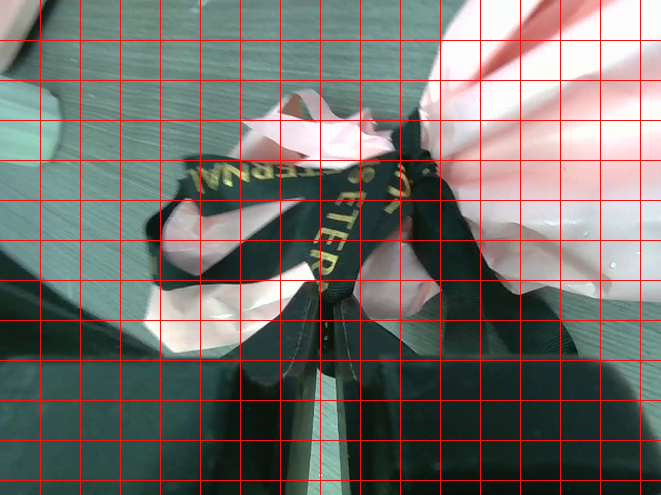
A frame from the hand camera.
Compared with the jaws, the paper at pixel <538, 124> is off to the right.
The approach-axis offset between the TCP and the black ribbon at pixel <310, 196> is 2.9 centimeters.
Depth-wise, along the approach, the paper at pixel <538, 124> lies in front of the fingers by 2.6 centimeters.
